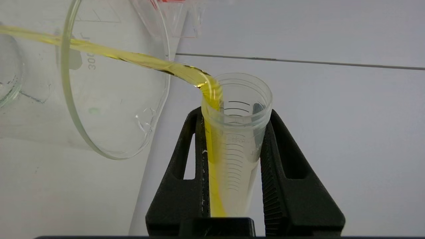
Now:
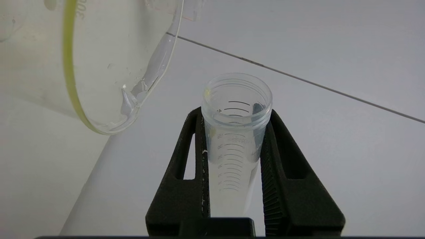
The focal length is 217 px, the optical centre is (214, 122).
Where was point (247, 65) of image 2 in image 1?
[259, 63]
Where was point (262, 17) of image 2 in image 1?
[263, 13]
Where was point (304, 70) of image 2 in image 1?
[318, 53]
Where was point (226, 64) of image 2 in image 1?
[238, 68]
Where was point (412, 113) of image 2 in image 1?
out of view
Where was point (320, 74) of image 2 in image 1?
[337, 52]
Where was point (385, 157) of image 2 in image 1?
out of view
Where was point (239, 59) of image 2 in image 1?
[250, 60]
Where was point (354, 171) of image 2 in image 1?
[400, 144]
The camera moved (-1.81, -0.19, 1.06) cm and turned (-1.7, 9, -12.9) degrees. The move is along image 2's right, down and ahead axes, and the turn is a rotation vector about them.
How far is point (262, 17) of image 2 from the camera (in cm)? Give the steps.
In image 1: (263, 13)
Lens distortion: small
With the camera's turn undone = (263, 13) rotated by (1.7, -9, 12.9) degrees = (252, 18)
Shift in x = 252 - 262 = -10 px
Pixels from centre = 252 - 214 = 38 px
Depth = (focal length × move right - pixels from centre × move ahead) / shift = (217 × (-1.81) - 38 × 1.06) / (-10) = (-392.77 - 40.28) / (-10) = -433.05 / (-10) = 43.3 cm
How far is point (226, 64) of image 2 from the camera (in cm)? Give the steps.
In image 1: (238, 68)
Lens distortion: small
With the camera's turn undone = (238, 68) rotated by (1.7, -9, 12.9) degrees = (216, 65)
Shift in x = 216 - 226 = -10 px
Pixels from centre = 216 - 214 = 2 px
Depth = (focal length × move right - pixels from centre × move ahead) / shift = (217 × (-1.81) - 2 × 1.06) / (-10) = (-392.77 - 2.12) / (-10) = -394.89 / (-10) = 39.5 cm
